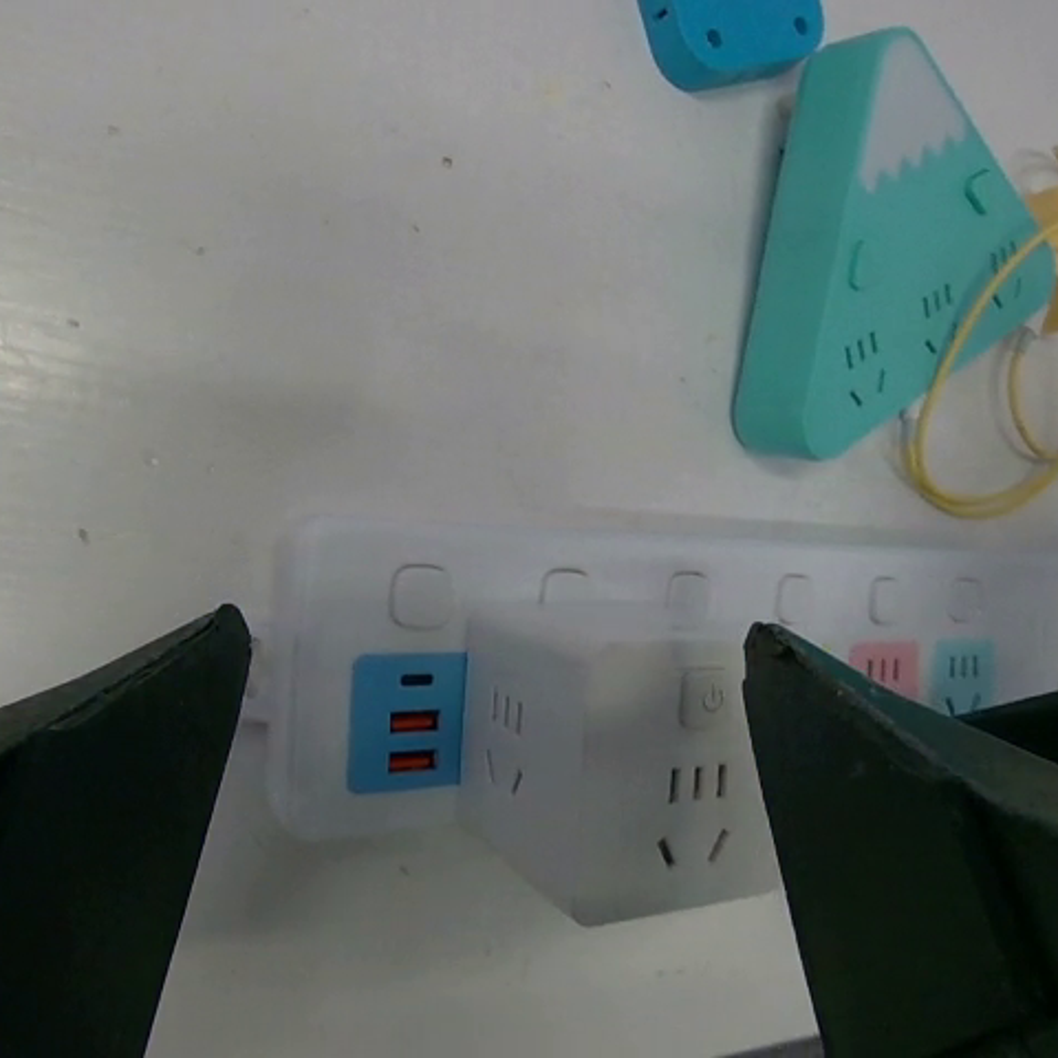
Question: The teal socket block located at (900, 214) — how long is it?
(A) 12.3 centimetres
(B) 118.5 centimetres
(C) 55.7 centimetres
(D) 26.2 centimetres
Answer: A

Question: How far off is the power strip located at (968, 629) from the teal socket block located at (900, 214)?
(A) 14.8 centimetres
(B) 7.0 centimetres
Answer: A

